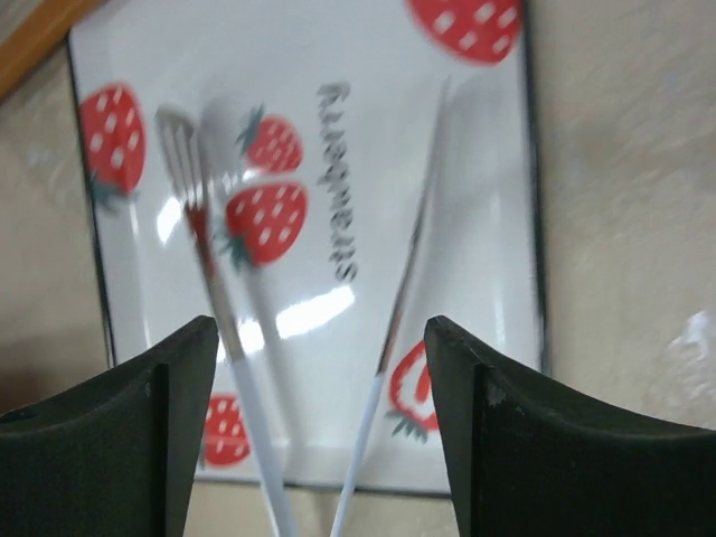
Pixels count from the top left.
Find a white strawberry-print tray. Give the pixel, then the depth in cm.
(470, 168), 25 cm
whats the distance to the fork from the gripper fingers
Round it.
Roughly 18 cm
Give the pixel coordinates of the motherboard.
Can't see any motherboard
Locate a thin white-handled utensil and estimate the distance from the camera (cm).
(411, 257), 27 cm
